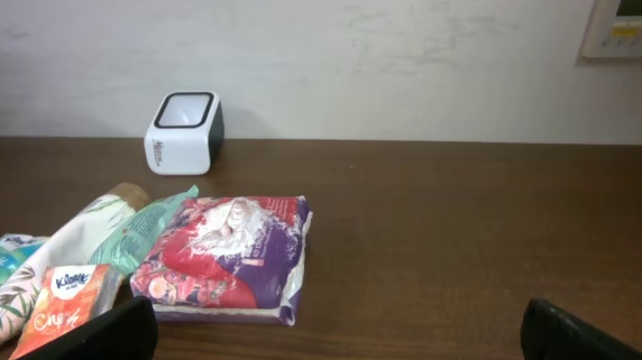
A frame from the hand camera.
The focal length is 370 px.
Tell me the sideways distance I'd have to cover to line up with the orange packet at pixel [80, 287]. In cm, please.
left 19.1 cm
if the hand moves 40 cm straight ahead, does it still fall short of the mint-green packet at pixel [121, 251]
Reply YES or NO.
NO
Sideways, where's the mint-green packet at pixel [121, 251] compared to the fingertips (cm)?
left 18.0 cm
What forward advance puts the fingertips level with the orange packet at pixel [80, 287] (cm)?
14.0 cm
